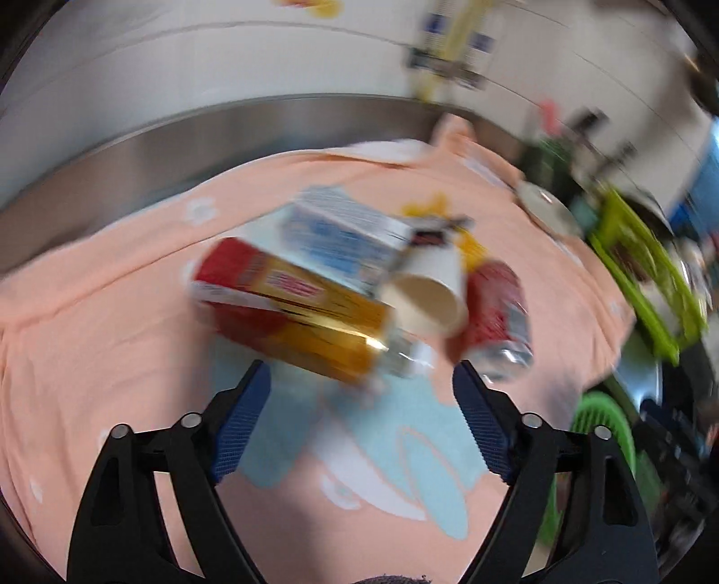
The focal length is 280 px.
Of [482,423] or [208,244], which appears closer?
[482,423]

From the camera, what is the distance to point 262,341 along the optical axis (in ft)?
0.578

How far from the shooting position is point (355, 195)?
1.193 feet

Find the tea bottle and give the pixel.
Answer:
(310, 324)

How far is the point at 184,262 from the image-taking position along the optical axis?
23.3cm

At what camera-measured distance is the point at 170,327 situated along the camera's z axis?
7.49 inches

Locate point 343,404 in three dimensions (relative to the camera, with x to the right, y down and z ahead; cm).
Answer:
(-1.4, 8.5, 19.5)

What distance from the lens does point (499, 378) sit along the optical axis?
0.729 feet

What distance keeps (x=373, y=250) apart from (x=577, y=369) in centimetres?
30.4

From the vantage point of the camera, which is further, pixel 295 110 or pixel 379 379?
pixel 295 110

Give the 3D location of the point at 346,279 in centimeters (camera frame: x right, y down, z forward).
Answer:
(-1.6, -1.1, 26.9)

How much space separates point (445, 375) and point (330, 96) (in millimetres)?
387

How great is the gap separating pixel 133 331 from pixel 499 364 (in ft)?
1.011

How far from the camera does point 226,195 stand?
0.277 meters

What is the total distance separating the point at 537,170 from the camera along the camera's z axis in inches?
21.73

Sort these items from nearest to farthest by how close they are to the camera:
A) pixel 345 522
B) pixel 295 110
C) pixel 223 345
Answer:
1. pixel 345 522
2. pixel 223 345
3. pixel 295 110

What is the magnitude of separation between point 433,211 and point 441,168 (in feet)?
0.874

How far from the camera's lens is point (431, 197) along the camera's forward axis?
0.407 m
